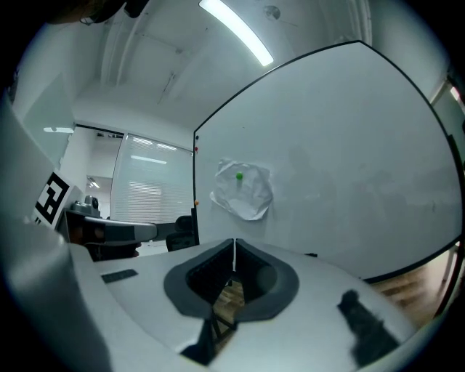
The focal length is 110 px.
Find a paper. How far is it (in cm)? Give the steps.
Position in the image: (242, 189)
Endpoints: (234, 214), (251, 163)
Apparent span = √((251 − 234)² + (214 − 163)²) = 54 px
Physical span ≈ 21.4 cm
Depth = focal length × physical span ÷ apparent span = 110 × 21.4 ÷ 54 = 43.6 cm
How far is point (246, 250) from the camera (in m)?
0.087
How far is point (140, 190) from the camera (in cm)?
141.5
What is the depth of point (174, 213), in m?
1.729
